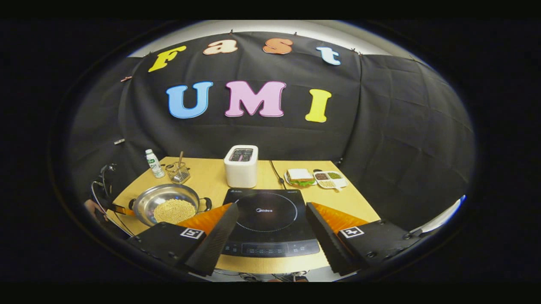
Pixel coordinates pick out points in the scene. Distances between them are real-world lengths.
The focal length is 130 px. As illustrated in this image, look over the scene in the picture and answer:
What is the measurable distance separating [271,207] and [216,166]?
1.681 ft

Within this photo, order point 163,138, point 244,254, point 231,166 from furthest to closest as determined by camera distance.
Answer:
point 163,138 → point 231,166 → point 244,254

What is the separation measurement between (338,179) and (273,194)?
0.360 meters

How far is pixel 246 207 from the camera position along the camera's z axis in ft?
1.275

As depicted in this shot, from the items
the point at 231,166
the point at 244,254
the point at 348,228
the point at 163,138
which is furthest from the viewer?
the point at 163,138

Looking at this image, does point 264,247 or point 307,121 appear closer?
point 264,247

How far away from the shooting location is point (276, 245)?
9.65 inches

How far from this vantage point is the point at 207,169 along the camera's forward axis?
2.359 ft

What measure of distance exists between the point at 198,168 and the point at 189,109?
1.620ft

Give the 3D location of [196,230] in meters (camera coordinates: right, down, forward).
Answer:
(-0.055, 0.063, 0.064)

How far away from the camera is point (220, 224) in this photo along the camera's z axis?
8.6 cm

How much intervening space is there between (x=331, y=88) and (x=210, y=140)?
1.001m

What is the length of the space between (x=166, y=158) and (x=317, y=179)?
114.1cm

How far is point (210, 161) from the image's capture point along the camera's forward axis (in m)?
0.831

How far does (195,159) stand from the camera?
32.94 inches

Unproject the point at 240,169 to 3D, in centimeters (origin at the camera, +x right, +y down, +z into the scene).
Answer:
(-11.2, 7.3, 48.1)

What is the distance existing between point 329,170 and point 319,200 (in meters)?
0.324

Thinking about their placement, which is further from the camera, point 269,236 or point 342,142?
point 342,142

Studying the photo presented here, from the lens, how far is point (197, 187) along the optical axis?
0.544 meters

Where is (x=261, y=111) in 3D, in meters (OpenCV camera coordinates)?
(-0.057, -0.297, 0.798)

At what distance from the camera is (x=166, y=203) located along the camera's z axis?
34.6 cm

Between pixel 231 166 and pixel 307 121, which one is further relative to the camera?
pixel 307 121

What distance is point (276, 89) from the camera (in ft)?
2.401
